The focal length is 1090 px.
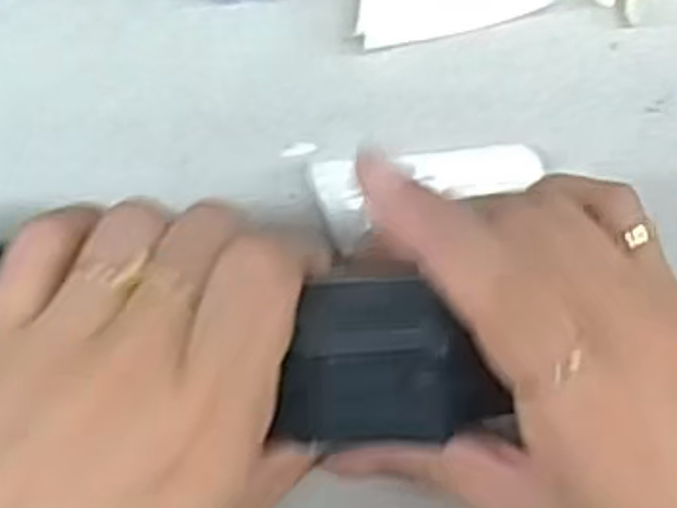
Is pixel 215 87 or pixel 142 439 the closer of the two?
pixel 142 439

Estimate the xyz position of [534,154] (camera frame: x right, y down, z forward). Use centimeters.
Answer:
(6.1, -3.1, 33.5)

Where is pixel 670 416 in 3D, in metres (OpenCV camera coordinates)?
(0.077, 0.038, 0.252)

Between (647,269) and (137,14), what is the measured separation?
169 mm

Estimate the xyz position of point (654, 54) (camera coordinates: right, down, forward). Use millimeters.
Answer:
(100, -63, 337)

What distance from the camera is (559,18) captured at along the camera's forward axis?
0.338 metres

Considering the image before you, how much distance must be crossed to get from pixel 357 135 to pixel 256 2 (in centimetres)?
5.1

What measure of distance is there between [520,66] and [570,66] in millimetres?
16

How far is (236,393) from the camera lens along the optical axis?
0.245 meters

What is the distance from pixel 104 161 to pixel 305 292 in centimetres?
11.1

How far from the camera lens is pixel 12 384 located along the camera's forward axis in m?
0.255

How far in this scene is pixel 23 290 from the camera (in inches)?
10.41

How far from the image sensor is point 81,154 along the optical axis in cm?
33.4

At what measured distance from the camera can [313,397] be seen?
257 mm

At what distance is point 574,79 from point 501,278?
0.413 feet

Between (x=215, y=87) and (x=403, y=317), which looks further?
(x=215, y=87)

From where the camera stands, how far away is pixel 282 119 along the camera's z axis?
33.5cm

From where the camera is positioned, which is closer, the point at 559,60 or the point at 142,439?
the point at 142,439

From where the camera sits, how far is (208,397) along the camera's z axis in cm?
24.2

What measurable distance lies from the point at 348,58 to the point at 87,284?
11.9 cm

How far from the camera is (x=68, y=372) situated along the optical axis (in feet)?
0.821
